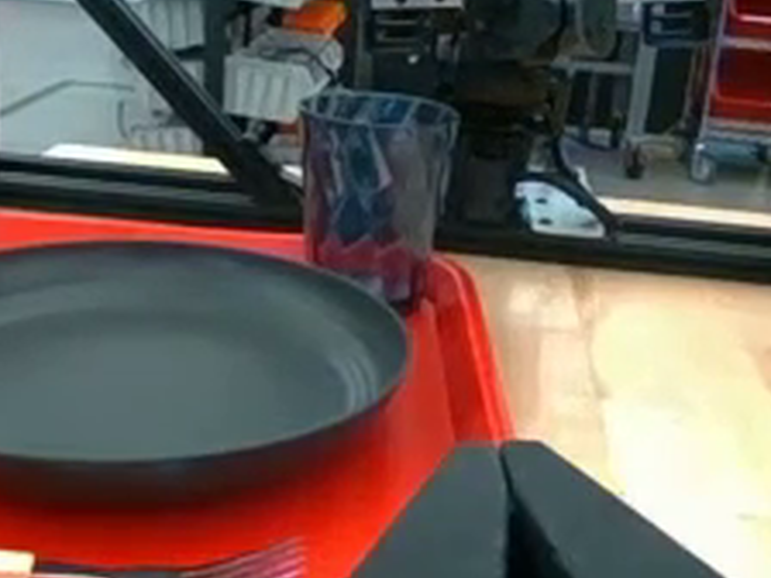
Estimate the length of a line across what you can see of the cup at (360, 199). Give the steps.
Actual size ≈ 7.5 cm
Edge pixels: (304, 199), (442, 199)
Size in the image = 442 - 304 = 138 px
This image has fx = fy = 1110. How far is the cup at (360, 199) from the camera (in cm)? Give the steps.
Distance from the camera = focal length * actual size / size in the image = 1110 * 7.5 / 138 = 60.3 cm
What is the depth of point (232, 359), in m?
0.536
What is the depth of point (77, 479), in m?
0.383
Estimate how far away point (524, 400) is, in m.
0.536
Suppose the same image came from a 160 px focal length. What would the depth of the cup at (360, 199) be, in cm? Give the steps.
Distance from the camera = focal length * actual size / size in the image = 160 * 7.5 / 138 = 8.7 cm
